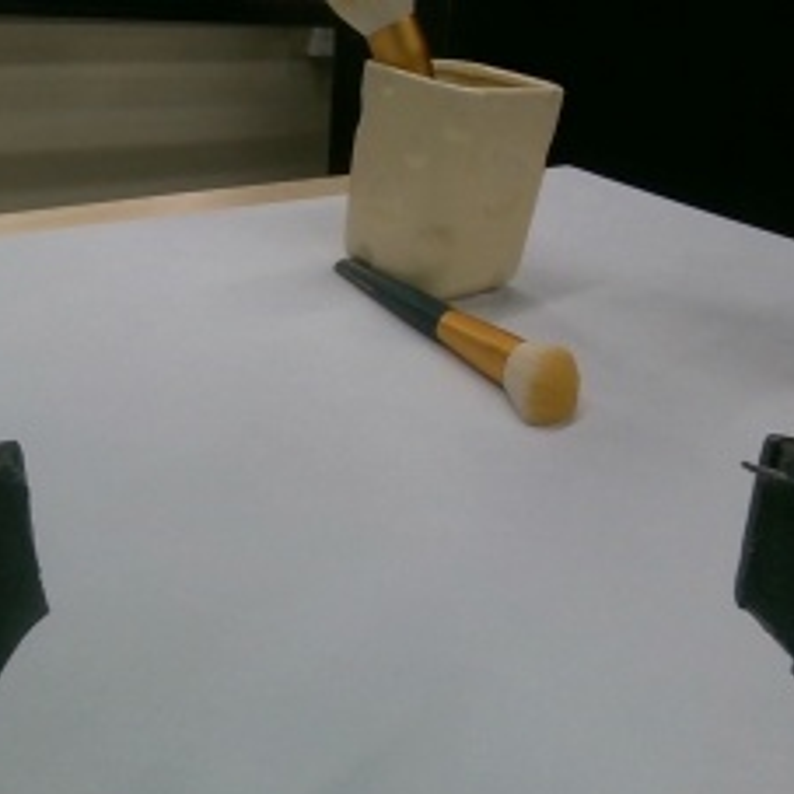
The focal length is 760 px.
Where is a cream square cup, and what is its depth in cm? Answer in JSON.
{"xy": [452, 141], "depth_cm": 35.5}
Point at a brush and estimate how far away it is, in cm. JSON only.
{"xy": [536, 369], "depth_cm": 30.9}
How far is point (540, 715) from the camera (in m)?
0.192
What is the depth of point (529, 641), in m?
0.212
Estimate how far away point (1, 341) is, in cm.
32.7
